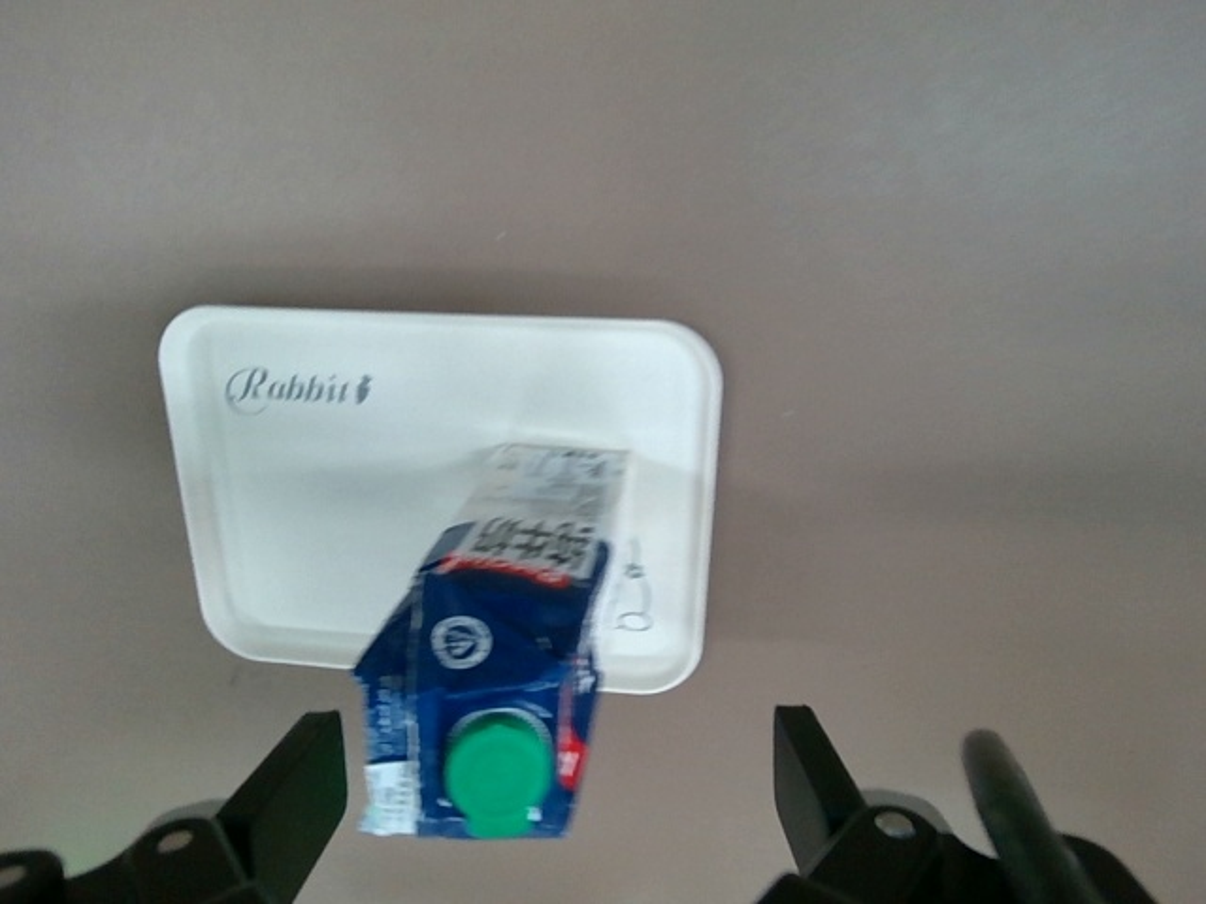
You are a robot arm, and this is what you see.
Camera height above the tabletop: 0.378 meters
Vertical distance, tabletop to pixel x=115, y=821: 0.000 meters
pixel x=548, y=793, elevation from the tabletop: 0.202 meters
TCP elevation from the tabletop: 0.243 meters
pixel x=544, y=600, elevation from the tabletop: 0.166 meters
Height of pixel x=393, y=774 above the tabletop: 0.209 meters
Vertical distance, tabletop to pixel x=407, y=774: 0.209 meters
